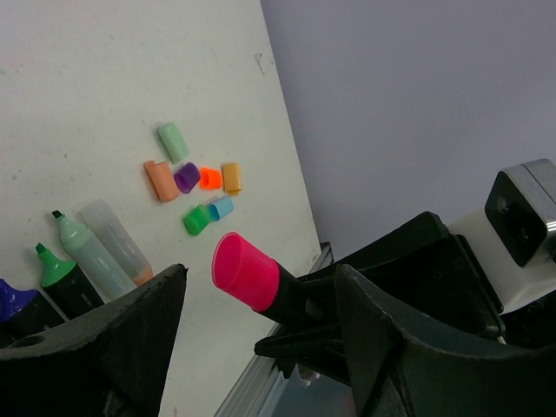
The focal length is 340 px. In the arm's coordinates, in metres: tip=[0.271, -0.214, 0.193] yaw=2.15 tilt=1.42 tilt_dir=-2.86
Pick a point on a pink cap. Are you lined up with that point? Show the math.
Pink cap: at (246, 274)
Spot straight below the gripper: (245, 269)
Offset right in the image ≈ 0.001 m
Offset up in the image ≈ -0.002 m
Image right, in the arm's axes = (cos(yaw), sin(yaw)) = (cos(2.15), sin(2.15)) = (-0.547, 0.837)
Image up, in the arm's axes = (-sin(yaw), cos(yaw)) = (-0.837, -0.547)
Move = offset right × image right + offset up × image up = 0.001 × (-0.547, 0.837) + (-0.002) × (-0.837, -0.547) = (0.001, 0.002) m
New position = tip + move = (0.271, -0.214) + (0.001, 0.002) = (0.272, -0.212) m
Length of the move = √(0.001² + 0.002²) = 0.002 m
Lined up (within 0.02 m)? 0.002 < 0.02, so yes
